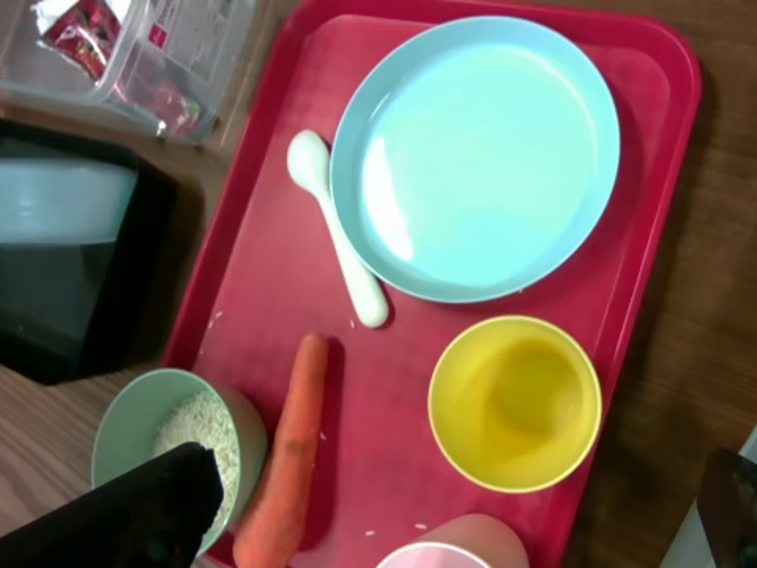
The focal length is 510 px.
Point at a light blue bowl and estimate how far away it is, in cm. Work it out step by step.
Pixel: (475, 164)
Endpoints: (368, 266), (581, 53)
Apparent size = sqrt((581 - 368)**2 + (266 - 53)**2) = 301 px
Real size ~ 18.4 cm
Depth = focal length * real size / apparent size = 510 * 18.4 / 301 = 31.2 cm
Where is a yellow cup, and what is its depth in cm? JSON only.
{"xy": [513, 399], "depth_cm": 29.0}
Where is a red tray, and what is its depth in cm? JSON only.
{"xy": [267, 292], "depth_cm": 36.6}
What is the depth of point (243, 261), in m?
0.376
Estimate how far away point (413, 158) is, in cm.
34.3
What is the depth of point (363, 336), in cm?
33.9
